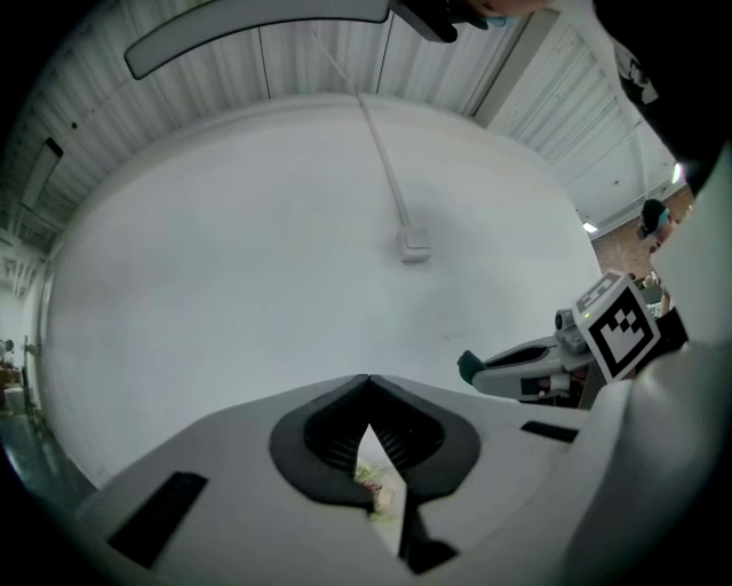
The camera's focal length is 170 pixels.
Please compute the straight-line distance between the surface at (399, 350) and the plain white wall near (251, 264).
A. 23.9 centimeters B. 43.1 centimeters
B
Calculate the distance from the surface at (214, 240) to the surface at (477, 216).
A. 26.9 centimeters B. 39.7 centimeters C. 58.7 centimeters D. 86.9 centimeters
D
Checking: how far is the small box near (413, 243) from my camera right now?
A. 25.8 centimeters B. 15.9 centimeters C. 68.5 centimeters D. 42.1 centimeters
D
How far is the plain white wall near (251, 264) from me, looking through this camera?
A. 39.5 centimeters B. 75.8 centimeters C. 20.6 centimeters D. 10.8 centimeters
A
